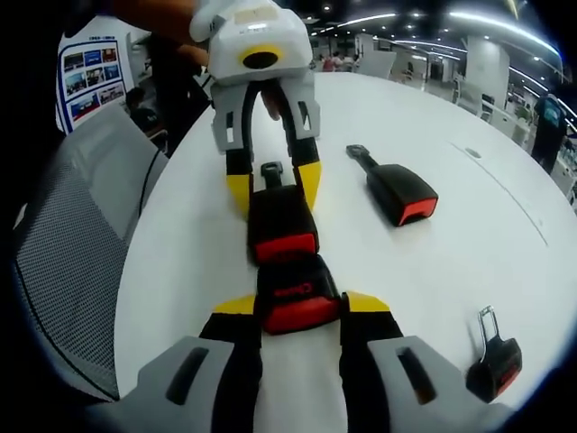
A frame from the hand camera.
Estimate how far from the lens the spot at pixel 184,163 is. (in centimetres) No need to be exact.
31

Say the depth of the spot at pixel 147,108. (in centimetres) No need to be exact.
127

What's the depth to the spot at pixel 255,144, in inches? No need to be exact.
12

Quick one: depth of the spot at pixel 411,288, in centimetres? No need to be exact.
12

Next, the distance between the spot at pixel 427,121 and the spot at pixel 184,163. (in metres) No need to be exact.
0.58

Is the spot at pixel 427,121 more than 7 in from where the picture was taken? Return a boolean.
true

